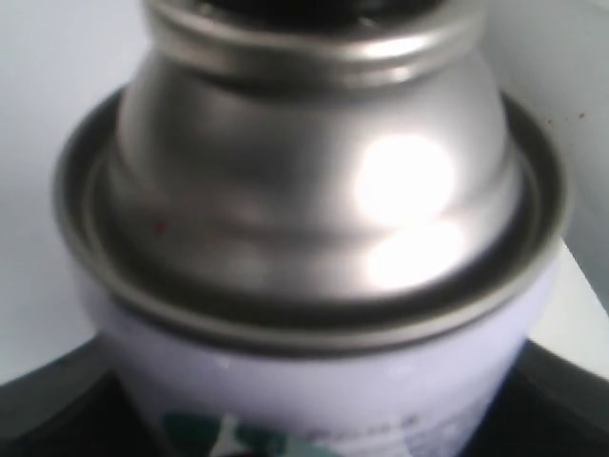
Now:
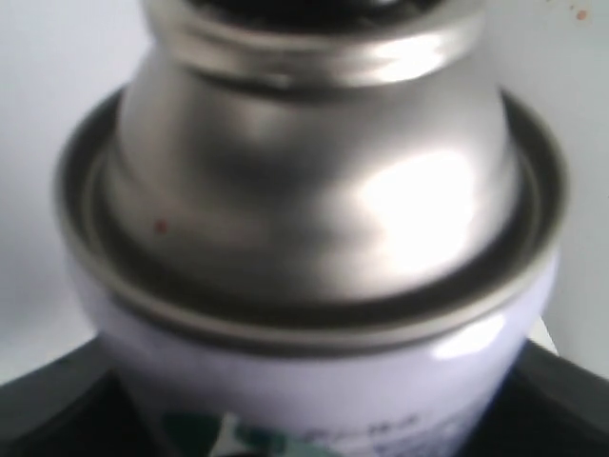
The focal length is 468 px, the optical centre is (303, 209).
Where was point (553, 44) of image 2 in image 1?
out of view
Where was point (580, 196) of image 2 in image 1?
out of view
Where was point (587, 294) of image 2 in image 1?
out of view
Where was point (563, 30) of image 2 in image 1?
out of view
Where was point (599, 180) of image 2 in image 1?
out of view
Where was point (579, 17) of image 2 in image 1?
out of view
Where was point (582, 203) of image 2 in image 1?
out of view
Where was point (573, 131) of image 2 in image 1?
out of view
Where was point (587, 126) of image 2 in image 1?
out of view
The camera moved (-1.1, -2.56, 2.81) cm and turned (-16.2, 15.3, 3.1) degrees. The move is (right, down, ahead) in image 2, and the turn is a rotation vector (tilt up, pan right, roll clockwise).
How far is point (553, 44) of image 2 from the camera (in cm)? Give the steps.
Match in image 1: out of view, so can't triangulate
Depth by eye ≈ 38.2 cm
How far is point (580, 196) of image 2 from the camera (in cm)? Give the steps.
Match in image 1: out of view, so can't triangulate
Depth by eye ≈ 42.1 cm
